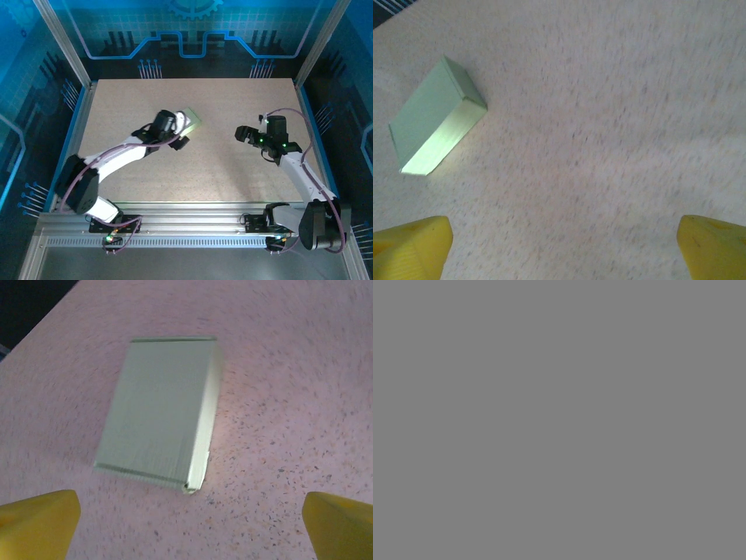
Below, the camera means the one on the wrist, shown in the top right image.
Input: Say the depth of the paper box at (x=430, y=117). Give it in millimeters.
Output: Close to 316 mm.
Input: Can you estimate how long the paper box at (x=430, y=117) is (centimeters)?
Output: It's 16.0 cm long.
